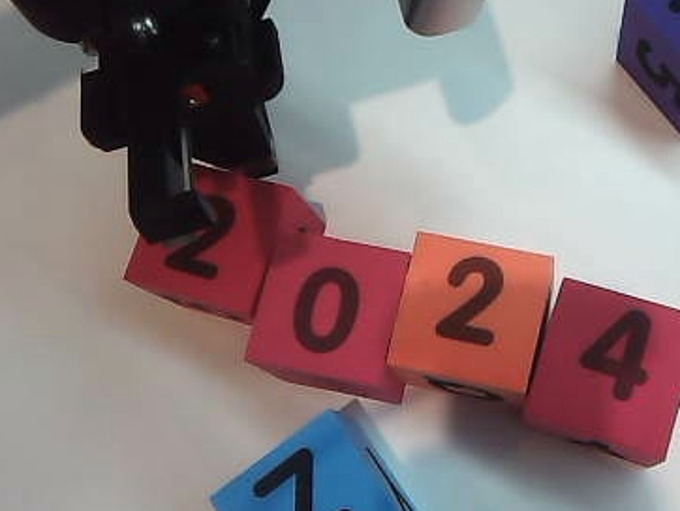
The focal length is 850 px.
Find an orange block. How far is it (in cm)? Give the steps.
Pixel: (474, 299)
Edges: (401, 302), (539, 332)
Apparent size = sqrt((539 - 401)^2 + (332 - 302)^2) = 141 px
Actual size: about 5.0 cm
Depth = focal length * actual size / apparent size = 850 * 5.0 / 141 = 30.1 cm
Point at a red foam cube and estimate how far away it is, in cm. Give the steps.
Pixel: (613, 371)
Edges: (591, 442), (633, 297)
Apparent size = sqrt((633 - 591)^2 + (442 - 297)^2) = 151 px
Actual size: about 5.2 cm
Depth = focal length * actual size / apparent size = 850 * 5.2 / 151 = 29.3 cm
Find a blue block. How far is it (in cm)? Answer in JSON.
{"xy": [327, 483], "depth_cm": 28.8}
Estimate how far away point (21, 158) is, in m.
0.392
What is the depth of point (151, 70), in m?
0.225
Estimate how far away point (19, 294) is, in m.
0.373
